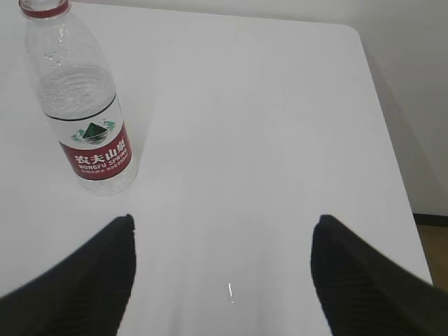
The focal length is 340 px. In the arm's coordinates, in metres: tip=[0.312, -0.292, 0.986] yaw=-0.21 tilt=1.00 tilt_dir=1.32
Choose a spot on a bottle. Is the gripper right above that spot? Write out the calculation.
Bottle: at (82, 105)
Where the gripper would land: (204, 319)
Gap right in the picture ~ -0.104 m
Gap up in the picture ~ 0.144 m
Picture right, in the arm's axes = (cos(yaw), sin(yaw)) = (cos(-0.21), sin(-0.21)) = (0.978, -0.208)
Picture up, in the arm's axes = (-sin(yaw), cos(yaw)) = (0.208, 0.978)
Move = gap right * picture right + gap up * picture up = -0.104 * (0.978, -0.208) + 0.144 * (0.208, 0.978) = (-0.072, 0.162) m
Goal = tip + move = (0.312, -0.292) + (-0.072, 0.162) = (0.240, -0.130) m
Length of the move = sqrt((-0.072)**2 + 0.162**2) = 0.177 m
Lined up (within 0.02 m)? 0.177 >= 0.02, so no
